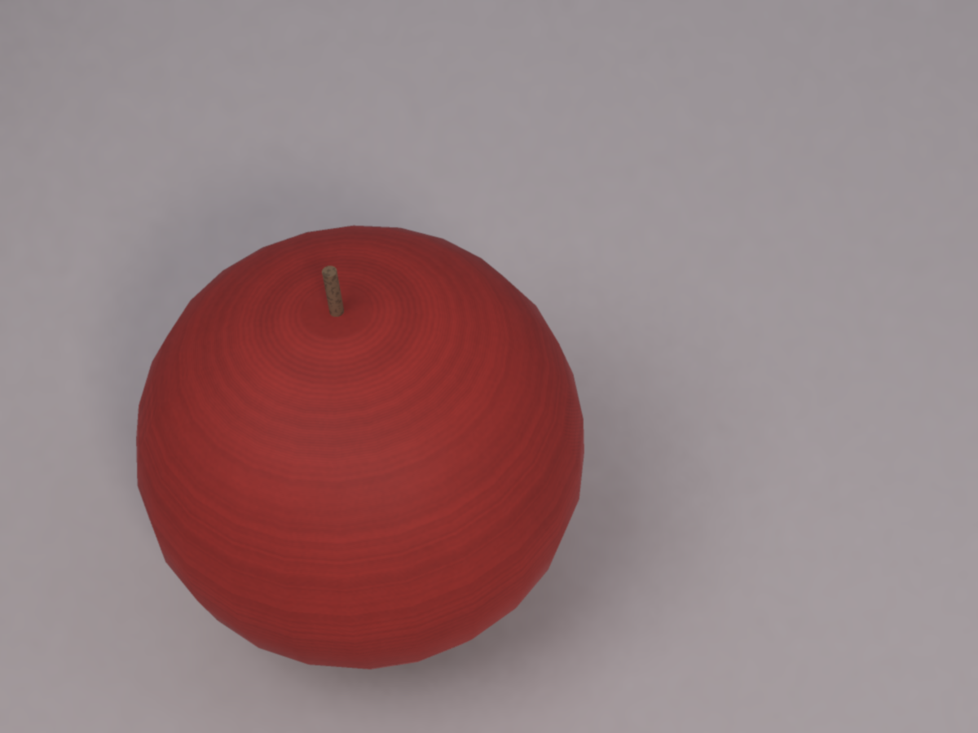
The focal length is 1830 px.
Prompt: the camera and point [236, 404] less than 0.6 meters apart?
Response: Yes

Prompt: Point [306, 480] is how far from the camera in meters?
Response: From where the picture was taken, point [306, 480] is about 0.302 meters away.

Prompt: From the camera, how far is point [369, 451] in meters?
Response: Point [369, 451] is at a depth of 0.302 meters.

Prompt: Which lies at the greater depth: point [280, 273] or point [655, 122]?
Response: Comparing how far point [280, 273] and point [655, 122] are from the camera, the farther is point [655, 122].

